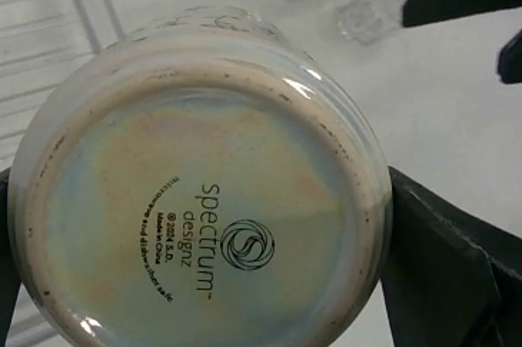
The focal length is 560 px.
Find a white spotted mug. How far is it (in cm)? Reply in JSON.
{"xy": [200, 182], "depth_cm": 11.4}
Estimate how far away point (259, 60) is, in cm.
11.3
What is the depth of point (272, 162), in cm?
11.4
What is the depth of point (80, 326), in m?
0.119
